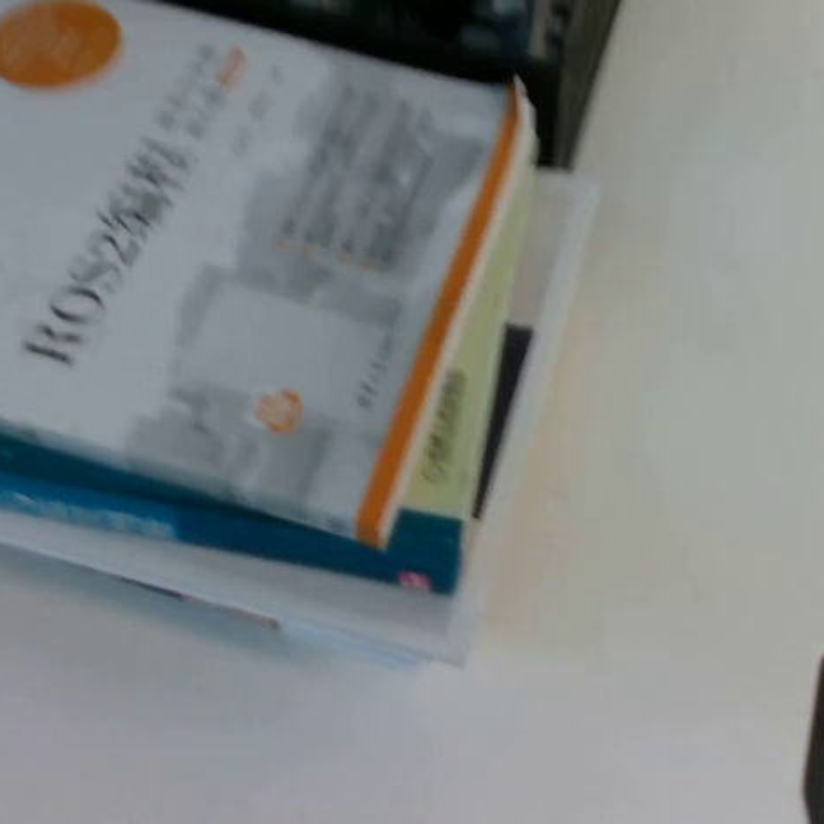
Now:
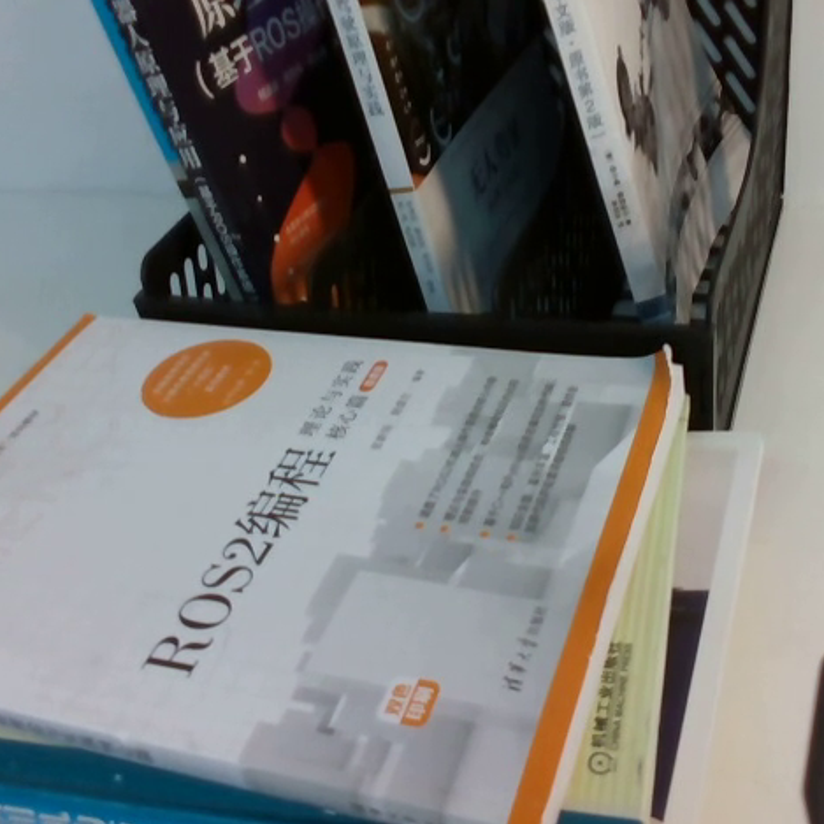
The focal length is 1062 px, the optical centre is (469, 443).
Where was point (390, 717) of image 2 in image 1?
[257, 422]
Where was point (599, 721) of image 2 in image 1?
[435, 438]
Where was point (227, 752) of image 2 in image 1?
[109, 439]
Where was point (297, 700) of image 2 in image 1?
[172, 398]
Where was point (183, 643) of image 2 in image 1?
[57, 334]
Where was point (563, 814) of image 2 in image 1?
[402, 511]
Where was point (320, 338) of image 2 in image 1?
[175, 13]
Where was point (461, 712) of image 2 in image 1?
[319, 423]
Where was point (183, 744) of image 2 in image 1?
[67, 429]
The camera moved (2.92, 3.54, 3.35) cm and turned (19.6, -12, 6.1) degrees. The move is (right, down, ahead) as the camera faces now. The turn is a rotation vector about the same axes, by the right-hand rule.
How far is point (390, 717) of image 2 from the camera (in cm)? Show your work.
Same point in image 1: (257, 422)
Lens distortion: small
Without the rotation = (257, 422) rotated by (-19.6, 12, -6.1) degrees = (498, 807)
Parallax in x = 498 - 390 = 108 px
Pixels from centre = 498 - 469 = 29 px
Depth = (focal length * move right - pixels from centre * move ahead) / parallax = (1062 * 2.92 - 29 * 3.35) / 108 = (3101.04 - 97.15) / 108 = 3003.89 / 108 = 27.8 cm
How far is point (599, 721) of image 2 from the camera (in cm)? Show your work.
Same point in image 1: (435, 438)
Lens distortion: small
Without the rotation = (435, 438) rotated by (-19.6, 12, -6.1) degrees = (686, 811)
Parallax in y = 811 - 721 = 90 px
Pixels from centre = 811 - 443 = 368 px
Depth = (focal length * move down - pixels from centre * move ahead) / parallax = (1062 * 3.54 - 368 * 3.35) / 90 = (3759.48 - 1232.8) / 90 = 2526.68 / 90 = 28.1 cm
